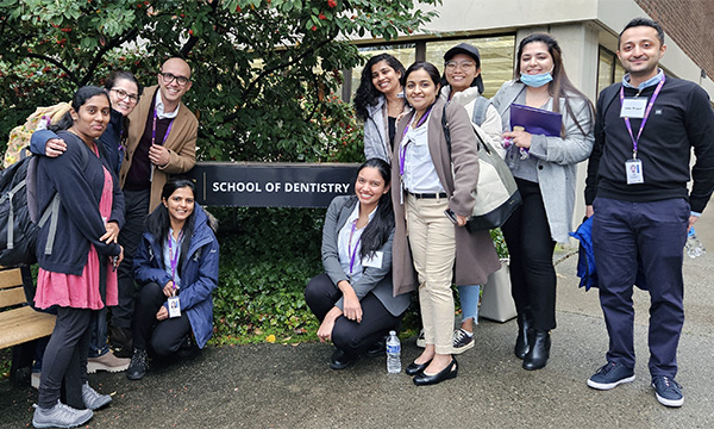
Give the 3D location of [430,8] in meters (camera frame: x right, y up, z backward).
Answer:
(1.01, 2.83, -8.11)

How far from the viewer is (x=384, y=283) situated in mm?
3830

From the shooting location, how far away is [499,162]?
3.44 metres

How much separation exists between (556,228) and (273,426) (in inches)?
77.5

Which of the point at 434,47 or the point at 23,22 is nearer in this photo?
the point at 23,22

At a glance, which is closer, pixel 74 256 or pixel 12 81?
pixel 74 256

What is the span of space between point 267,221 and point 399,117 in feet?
7.75

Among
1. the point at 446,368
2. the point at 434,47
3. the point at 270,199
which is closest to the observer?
the point at 446,368

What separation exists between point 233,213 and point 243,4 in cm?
264

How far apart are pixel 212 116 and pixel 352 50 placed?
1.41 metres

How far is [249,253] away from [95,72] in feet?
7.34

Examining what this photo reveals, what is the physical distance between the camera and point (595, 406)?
3.22 meters

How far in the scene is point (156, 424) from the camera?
3.14 m

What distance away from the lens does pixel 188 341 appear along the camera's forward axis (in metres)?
3.91

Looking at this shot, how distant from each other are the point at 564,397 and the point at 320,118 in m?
3.42

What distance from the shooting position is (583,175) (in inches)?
302

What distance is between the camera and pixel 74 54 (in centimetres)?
495

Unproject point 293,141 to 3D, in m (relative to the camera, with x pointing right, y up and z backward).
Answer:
(-0.54, 0.62, -4.97)

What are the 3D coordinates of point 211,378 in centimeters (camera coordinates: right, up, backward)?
(-92, -104, -372)

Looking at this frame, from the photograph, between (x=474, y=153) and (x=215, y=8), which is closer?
(x=474, y=153)

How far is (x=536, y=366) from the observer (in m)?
3.70

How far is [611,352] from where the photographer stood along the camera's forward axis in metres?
3.50

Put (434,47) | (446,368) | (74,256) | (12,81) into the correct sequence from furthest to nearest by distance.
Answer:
(434,47)
(12,81)
(446,368)
(74,256)
